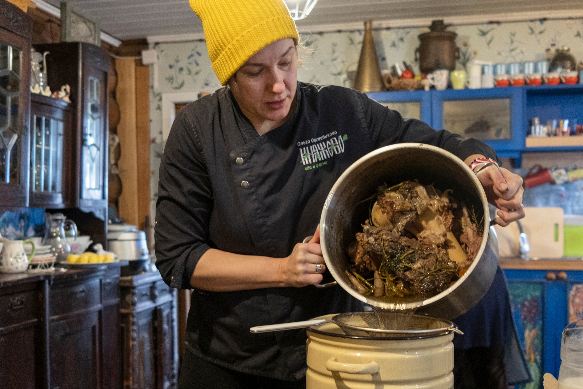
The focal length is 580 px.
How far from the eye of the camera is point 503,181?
1045 millimetres

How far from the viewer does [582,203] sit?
417 centimetres

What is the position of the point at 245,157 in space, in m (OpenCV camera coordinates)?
(-0.10, -0.08, 1.31)

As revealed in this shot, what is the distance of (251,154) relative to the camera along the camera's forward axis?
131cm

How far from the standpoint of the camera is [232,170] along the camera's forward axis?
4.31ft

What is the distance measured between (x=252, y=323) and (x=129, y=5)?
3.38 meters

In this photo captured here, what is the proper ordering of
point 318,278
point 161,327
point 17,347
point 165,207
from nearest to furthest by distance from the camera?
1. point 318,278
2. point 165,207
3. point 17,347
4. point 161,327

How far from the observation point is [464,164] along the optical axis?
0.92 m

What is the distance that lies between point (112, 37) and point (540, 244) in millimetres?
3621

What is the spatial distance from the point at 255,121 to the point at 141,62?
3876 mm

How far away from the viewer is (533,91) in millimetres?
4116

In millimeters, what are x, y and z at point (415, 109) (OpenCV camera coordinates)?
(885, -610, 4181)

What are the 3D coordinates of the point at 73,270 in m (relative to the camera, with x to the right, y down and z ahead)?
(-1.07, 0.38, 2.89)

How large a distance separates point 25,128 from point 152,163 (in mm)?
2015

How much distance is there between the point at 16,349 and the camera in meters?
2.55

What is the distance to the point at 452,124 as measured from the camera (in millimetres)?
4114

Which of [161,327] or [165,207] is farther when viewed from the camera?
[161,327]

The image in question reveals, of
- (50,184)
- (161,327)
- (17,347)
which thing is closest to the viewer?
(17,347)

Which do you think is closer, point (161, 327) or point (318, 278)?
point (318, 278)

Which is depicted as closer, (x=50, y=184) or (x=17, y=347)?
(x=17, y=347)

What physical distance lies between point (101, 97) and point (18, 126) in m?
0.82

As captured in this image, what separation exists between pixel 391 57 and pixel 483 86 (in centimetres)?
75

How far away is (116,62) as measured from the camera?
16.1 ft
